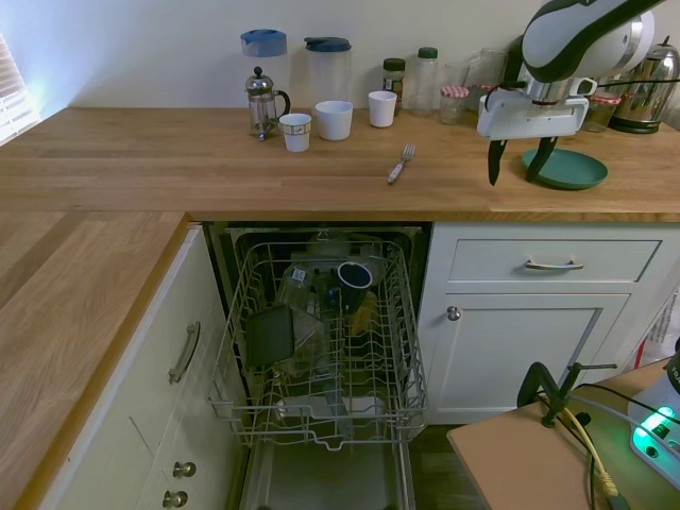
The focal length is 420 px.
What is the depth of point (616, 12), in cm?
47.7
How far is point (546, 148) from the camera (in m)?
0.788
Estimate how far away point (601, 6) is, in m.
0.489
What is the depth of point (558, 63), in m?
0.549
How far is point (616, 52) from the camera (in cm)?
55.9
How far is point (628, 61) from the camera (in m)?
0.579
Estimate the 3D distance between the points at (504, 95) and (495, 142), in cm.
8.7
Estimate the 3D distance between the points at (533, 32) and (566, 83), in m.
0.160
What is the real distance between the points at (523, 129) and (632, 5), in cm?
28.3
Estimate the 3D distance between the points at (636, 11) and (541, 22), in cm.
11.3
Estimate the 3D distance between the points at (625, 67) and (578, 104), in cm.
14.6
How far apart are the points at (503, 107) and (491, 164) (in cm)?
12.0
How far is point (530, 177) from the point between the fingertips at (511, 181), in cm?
4.0
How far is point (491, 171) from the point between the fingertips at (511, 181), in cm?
5.7
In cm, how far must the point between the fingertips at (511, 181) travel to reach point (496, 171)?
5.8
